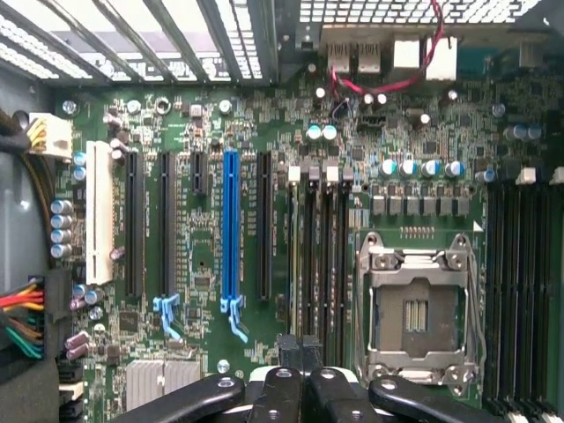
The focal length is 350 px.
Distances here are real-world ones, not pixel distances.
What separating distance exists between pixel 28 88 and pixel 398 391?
0.26m

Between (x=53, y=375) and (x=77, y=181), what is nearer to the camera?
(x=53, y=375)

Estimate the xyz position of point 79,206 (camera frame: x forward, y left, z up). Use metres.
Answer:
(0.225, 0.132, 0.006)

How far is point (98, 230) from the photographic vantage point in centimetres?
21.0

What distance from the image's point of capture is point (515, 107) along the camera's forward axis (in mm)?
220

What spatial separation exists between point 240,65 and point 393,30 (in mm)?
86

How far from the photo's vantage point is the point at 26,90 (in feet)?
0.69

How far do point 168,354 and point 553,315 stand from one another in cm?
25.0

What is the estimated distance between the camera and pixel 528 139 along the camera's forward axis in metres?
0.21

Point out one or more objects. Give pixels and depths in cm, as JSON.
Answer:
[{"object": "socket", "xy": [414, 308], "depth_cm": 22.0}]

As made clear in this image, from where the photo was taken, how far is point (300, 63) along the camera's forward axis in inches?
8.67

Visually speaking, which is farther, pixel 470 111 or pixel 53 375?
pixel 470 111

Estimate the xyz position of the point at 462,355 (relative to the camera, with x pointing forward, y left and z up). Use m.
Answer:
(0.218, -0.115, -0.089)

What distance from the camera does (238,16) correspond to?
0.14 metres

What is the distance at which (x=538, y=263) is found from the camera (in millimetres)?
218

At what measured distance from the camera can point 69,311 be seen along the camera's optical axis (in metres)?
0.22

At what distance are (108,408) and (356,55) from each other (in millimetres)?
276
